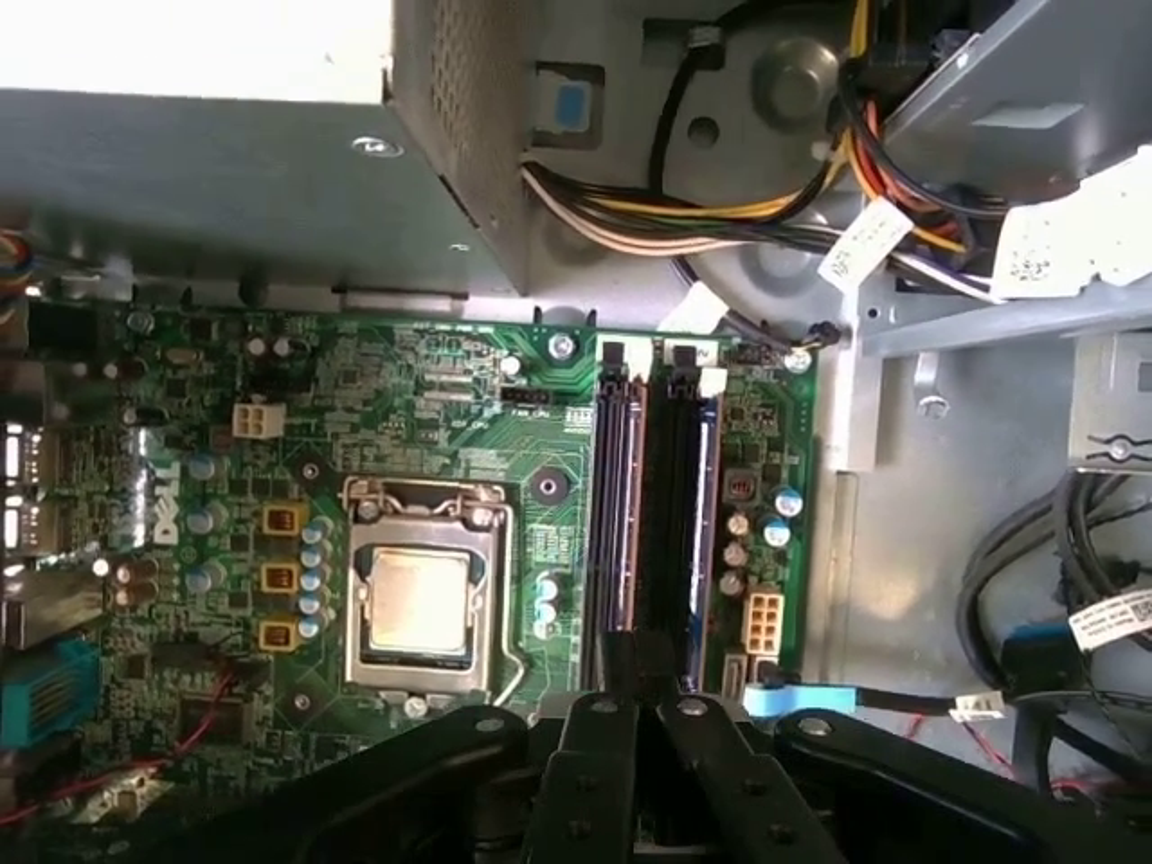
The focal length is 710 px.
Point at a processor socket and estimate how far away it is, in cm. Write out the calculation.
Position in the image: (429, 540)
Edge pixels: (419, 692), (429, 483)
Size in pixels = √((429 - 419)² + (692 - 483)²) = 209 px
Actual size ≈ 6.6 cm
Depth = focal length · actual size / size in pixels = 710 · 6.6 / 209 = 22.4 cm
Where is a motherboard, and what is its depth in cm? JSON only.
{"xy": [301, 535], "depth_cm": 22.3}
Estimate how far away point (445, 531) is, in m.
0.22
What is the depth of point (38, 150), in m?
0.10
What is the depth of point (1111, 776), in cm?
22.1
